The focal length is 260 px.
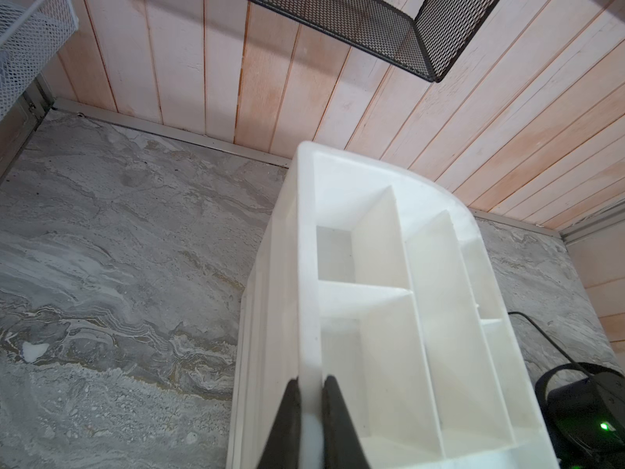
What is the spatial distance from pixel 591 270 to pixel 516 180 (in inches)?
13.34

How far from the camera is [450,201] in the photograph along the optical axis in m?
0.208

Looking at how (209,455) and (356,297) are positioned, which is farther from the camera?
(209,455)

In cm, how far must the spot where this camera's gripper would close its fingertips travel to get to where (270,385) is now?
4.1

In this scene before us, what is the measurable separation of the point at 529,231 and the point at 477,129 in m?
0.340

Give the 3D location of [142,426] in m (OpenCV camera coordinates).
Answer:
(-0.171, 0.181, 0.260)

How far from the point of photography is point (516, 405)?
6.65 inches

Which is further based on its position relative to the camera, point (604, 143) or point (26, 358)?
point (604, 143)

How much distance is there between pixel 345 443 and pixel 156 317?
0.312 m

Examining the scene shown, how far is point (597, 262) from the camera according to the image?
65.2 cm

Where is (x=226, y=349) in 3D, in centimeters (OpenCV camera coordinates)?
(-10.4, 13.0, 31.6)

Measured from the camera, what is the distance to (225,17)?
335 mm

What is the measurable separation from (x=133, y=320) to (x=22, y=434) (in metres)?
0.117

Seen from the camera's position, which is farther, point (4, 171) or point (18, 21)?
point (4, 171)

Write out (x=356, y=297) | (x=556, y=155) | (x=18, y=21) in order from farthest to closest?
(x=556, y=155) > (x=18, y=21) > (x=356, y=297)

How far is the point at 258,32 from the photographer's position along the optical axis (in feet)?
1.144

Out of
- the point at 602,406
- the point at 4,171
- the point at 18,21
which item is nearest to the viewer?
the point at 18,21

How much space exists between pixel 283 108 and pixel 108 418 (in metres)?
0.431

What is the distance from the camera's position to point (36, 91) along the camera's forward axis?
14.87 inches

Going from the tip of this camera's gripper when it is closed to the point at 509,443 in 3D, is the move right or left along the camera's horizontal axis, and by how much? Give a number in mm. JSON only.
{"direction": "right", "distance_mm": 118}

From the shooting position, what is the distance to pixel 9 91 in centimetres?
23.0

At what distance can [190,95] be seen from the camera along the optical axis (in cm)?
41.2

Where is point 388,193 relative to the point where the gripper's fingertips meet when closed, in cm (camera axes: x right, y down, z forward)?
(5.5, -8.0, 9.9)

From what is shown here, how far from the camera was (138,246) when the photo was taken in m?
0.335

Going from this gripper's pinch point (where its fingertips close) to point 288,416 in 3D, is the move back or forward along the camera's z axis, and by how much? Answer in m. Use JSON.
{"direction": "back", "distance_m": 0.021}

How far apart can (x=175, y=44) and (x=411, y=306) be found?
1.381ft

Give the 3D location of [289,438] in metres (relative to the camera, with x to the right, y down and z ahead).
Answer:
(-0.006, 0.049, 0.066)
